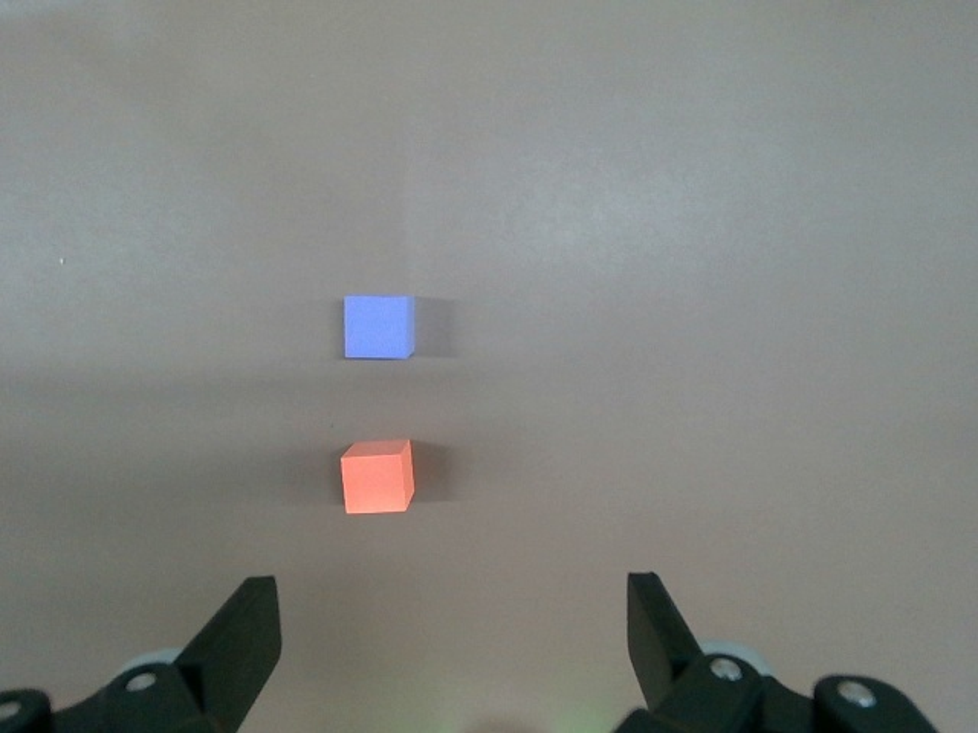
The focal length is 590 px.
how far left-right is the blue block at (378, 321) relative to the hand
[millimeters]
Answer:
95 mm left, approximately.
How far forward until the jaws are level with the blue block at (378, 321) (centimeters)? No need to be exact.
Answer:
Approx. 42 cm.
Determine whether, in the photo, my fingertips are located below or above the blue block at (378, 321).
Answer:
The fingertips appear below the blue block at (378, 321) in the photo.
